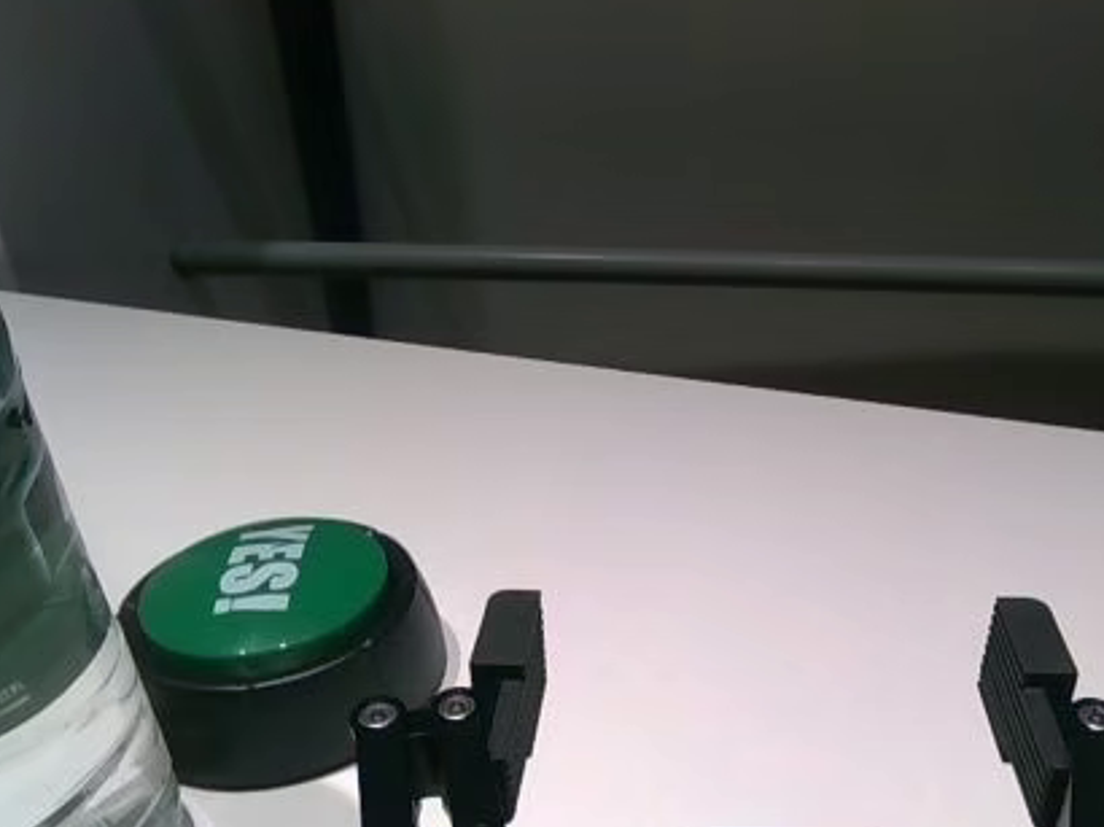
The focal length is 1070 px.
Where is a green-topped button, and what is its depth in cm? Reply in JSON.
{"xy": [262, 602], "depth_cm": 25.2}
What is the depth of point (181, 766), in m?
0.251
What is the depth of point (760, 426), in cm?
41.7
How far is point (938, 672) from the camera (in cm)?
29.1
